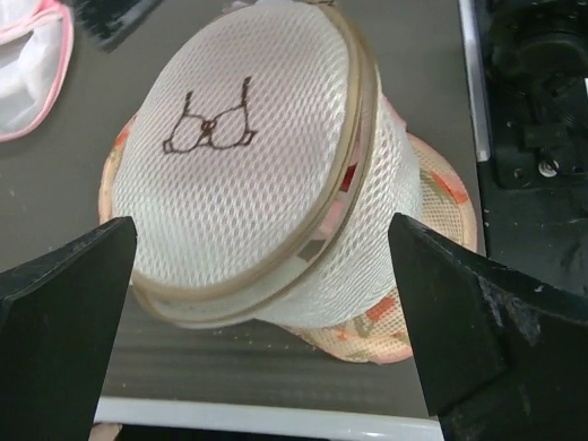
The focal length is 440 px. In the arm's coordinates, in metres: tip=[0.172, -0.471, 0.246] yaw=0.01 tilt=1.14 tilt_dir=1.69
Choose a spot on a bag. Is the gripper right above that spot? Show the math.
Bag: at (241, 148)
Spot straight below the gripper: (277, 235)
Error right in the image ≈ -0.018 m
Error up in the image ≈ 0.040 m
Image right, in the arm's axes = (cos(yaw), sin(yaw)) = (cos(0.01), sin(0.01)) = (1.000, 0.010)
Image up, in the arm's axes = (-sin(yaw), cos(yaw)) = (-0.010, 1.000)
Move = error right · image right + error up · image up = -0.018 · (1.000, 0.010) + 0.040 · (-0.010, 1.000) = (-0.018, 0.040) m
Goal = tip + move = (0.172, -0.471) + (-0.018, 0.040) = (0.154, -0.431) m
Length of the move = √((-0.018)² + 0.040²) = 0.044 m
Lined up (within 0.02 m)? 0.044 ≥ 0.02, so no
